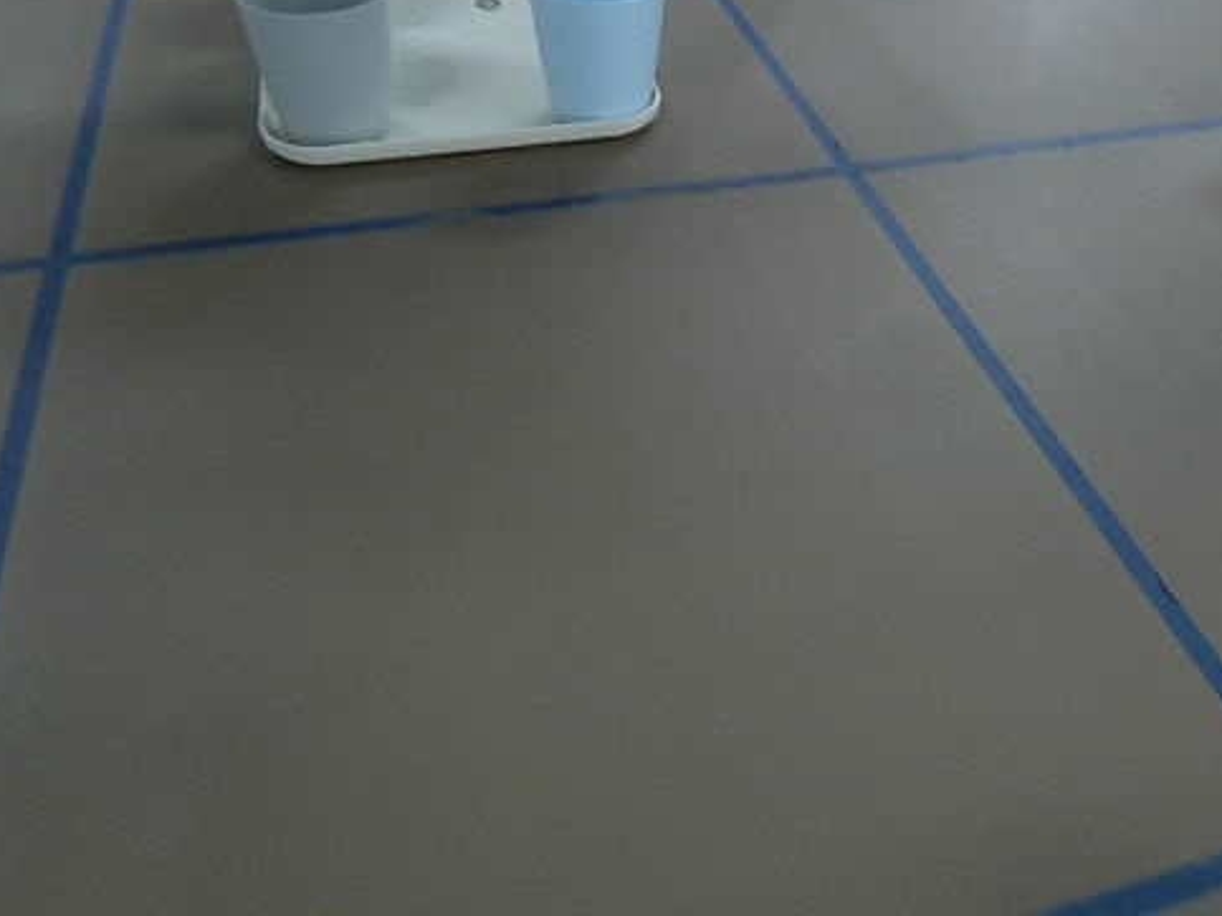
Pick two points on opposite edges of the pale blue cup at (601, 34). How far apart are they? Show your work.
Actual size ≈ 6.7 cm
Opposite edges: (537, 34), (661, 34)
Apparent size = 661 - 537 = 124 px
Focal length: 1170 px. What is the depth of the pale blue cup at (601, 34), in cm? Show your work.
Distance from the camera = focal length · actual size / apparent size = 1170 · 6.7 / 124 = 63.2 cm
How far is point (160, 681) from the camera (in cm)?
37.4
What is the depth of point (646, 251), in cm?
58.0
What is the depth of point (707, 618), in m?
0.406
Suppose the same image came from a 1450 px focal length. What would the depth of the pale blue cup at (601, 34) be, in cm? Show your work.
Distance from the camera = focal length · actual size / apparent size = 1450 · 6.7 / 124 = 78.3 cm
